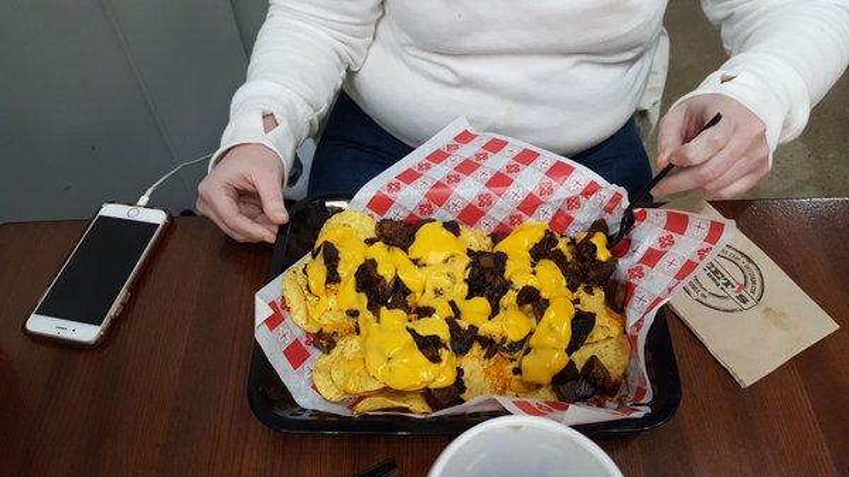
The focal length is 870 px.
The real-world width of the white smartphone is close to 5.8 cm.
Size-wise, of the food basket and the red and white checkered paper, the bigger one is the red and white checkered paper.
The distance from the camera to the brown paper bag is 67.8 cm.
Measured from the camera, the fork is 67.3 cm away.
